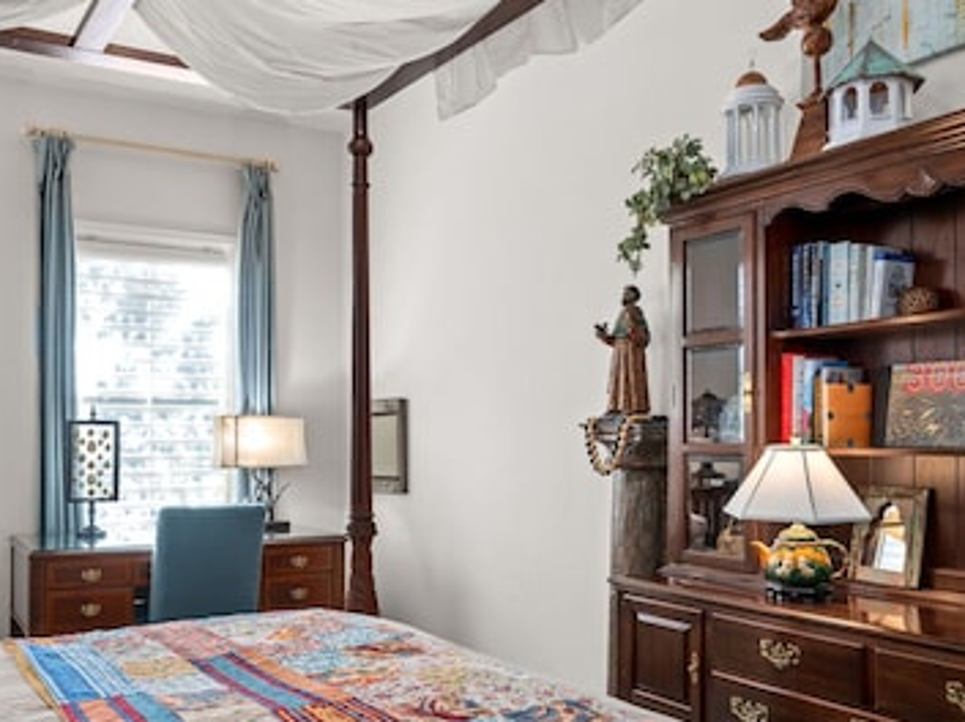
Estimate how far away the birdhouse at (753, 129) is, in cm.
270.9
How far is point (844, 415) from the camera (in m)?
2.562
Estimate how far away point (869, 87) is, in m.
2.373
